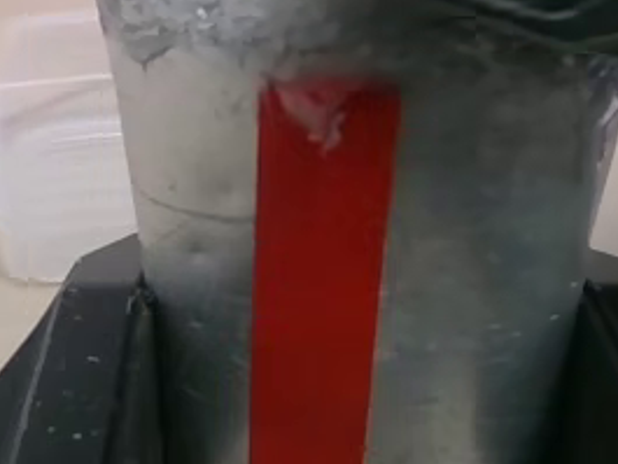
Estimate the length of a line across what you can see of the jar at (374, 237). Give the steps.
Actual size ≈ 3.6 cm
Edges: (144, 258), (590, 218)
Size in the image = √((590 - 144)² + (258 - 218)²) = 448 px
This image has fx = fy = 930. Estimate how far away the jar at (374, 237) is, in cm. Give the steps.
Distance = focal length · actual size / size in the image = 930 · 3.6 / 448 = 7.5 cm
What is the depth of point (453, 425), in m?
0.073
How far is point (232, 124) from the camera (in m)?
0.064
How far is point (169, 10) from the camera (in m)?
0.064
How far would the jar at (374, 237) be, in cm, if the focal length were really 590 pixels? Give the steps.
Distance = focal length · actual size / size in the image = 590 · 3.6 / 448 = 4.7 cm
